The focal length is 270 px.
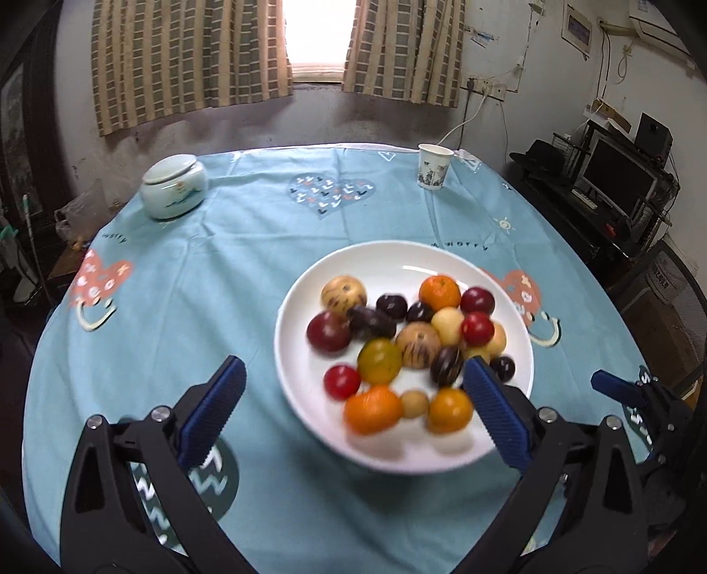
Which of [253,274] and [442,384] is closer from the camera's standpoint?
[442,384]

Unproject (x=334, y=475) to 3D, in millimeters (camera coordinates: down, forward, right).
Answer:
(156, 175, -15)

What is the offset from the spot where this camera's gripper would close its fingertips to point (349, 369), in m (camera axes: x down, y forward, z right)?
(0.038, 0.082, -0.002)

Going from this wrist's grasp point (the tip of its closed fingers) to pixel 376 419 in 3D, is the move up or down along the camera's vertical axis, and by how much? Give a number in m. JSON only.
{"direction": "down", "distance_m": 0.065}

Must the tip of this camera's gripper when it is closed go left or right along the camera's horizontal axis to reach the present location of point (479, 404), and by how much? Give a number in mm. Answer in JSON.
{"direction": "right", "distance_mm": 52}

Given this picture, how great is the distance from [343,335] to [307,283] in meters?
0.074

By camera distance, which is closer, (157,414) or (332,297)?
(157,414)

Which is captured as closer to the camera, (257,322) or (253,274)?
(257,322)

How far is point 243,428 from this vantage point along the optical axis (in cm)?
19.5

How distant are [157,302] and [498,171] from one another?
1.508 m

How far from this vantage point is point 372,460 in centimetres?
16.1

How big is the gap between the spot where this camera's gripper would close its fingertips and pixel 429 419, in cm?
11.5

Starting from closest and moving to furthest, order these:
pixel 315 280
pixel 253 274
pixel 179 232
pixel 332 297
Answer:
pixel 332 297
pixel 315 280
pixel 253 274
pixel 179 232

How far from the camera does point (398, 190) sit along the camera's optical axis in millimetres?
496

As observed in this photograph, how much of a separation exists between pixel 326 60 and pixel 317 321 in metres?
1.072

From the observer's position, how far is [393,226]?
0.413 metres

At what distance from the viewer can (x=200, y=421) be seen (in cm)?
6.9

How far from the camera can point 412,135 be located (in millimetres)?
1060

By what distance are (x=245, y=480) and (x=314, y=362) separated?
12.8 centimetres

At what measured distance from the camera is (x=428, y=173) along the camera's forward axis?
19.46 inches

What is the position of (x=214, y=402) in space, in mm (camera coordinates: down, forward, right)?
(43, 79, -49)

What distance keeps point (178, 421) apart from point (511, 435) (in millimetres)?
107

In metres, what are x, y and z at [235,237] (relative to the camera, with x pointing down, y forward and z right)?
(-0.062, 0.366, -0.171)

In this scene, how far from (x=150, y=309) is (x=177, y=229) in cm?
16.4

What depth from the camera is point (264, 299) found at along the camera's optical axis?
294 mm

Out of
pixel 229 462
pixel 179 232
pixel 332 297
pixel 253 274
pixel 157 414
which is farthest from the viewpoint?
pixel 179 232

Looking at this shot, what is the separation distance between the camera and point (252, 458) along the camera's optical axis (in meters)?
0.178
